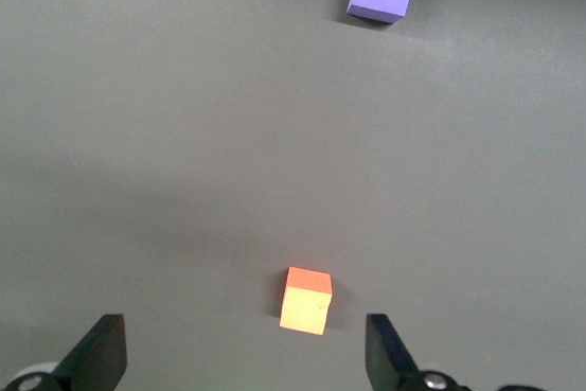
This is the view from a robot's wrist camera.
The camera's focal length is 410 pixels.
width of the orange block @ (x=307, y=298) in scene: 60 mm
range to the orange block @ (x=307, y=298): 540 mm
